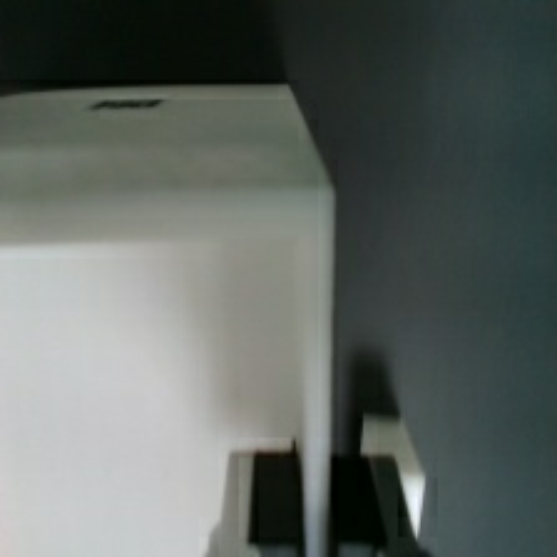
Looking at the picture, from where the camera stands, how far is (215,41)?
0.167 metres

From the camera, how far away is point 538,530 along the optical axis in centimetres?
22.2

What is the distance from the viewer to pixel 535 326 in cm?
19.9

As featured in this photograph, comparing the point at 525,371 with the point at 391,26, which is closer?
the point at 391,26

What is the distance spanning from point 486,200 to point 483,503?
97mm

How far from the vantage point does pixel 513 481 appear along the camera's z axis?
0.215 metres

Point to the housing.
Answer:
(150, 299)

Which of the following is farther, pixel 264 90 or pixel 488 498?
pixel 488 498

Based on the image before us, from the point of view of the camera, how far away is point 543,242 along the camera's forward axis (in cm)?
19.1

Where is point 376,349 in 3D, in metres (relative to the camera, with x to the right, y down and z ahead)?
(0.047, 0.021, 0.197)

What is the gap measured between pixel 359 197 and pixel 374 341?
0.043m

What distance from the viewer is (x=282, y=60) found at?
17.0cm

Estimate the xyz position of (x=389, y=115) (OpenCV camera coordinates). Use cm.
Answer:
(4.8, -4.0, 17.6)

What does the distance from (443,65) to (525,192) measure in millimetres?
54

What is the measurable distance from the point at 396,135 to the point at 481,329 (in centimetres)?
7.3

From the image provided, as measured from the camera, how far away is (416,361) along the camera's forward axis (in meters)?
0.200

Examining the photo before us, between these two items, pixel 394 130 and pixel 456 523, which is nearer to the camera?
pixel 394 130

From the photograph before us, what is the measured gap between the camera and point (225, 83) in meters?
0.171
